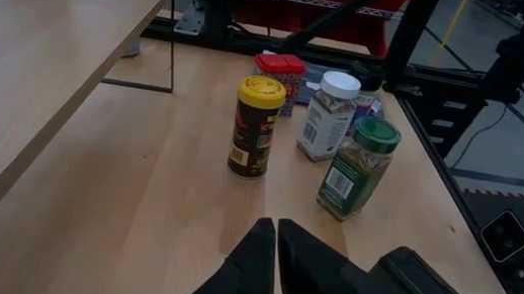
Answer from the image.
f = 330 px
how do i move the hand so it points straight at the white-capped jar @ x=331, y=108, left/right and up/down
Give it in centimeters. Use signs: + is right and up.

+8.7, +0.1

How far forward along the gripper's pointing direction does the green-lidded jar @ x=362, y=159 sit relative to the gripper's fingertips, in centimeters?

20.1

How far must the end effector move forward until its tips are level with the white-capped jar @ x=331, y=108, in centimeters?

29.0

